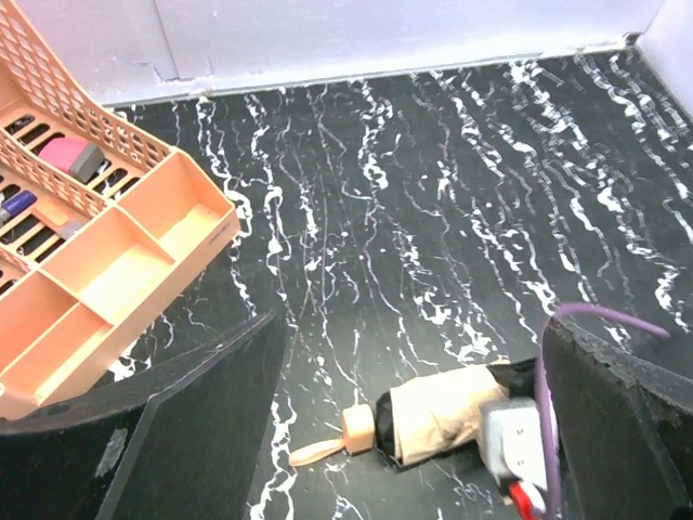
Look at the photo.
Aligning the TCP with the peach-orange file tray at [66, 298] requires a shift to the left.
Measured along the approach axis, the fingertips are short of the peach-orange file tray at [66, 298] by 15.6 centimetres.
